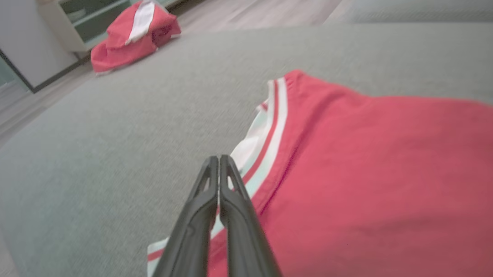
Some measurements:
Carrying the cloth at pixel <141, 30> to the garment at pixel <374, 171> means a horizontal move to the right in the frame.
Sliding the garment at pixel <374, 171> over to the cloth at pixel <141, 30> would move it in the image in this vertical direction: up.
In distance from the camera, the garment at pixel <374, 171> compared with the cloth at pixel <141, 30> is closer.
